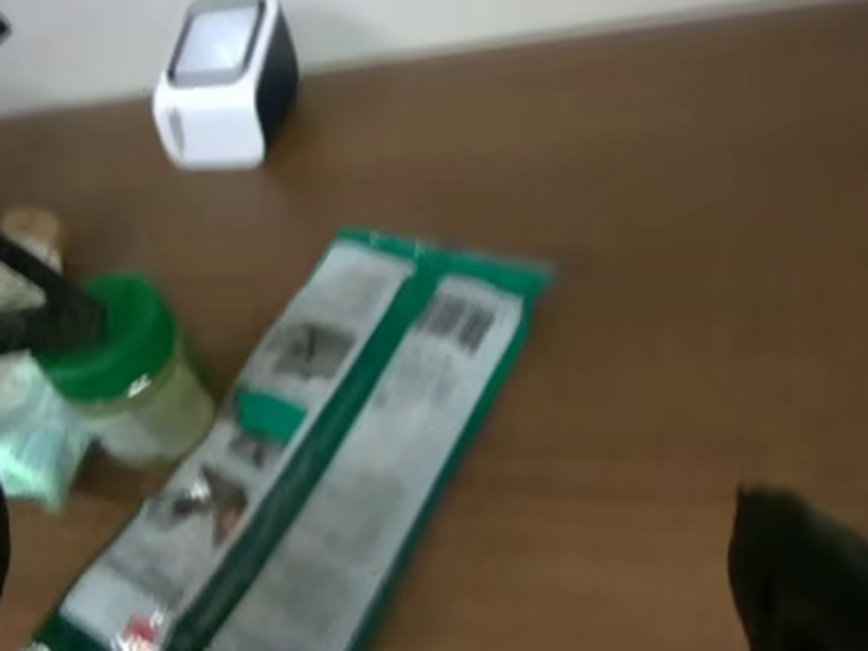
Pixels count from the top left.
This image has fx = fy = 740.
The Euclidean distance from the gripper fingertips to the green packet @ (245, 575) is 25.1 cm.
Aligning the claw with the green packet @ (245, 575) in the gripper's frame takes 4.7 cm to the left and 18.8 cm down.
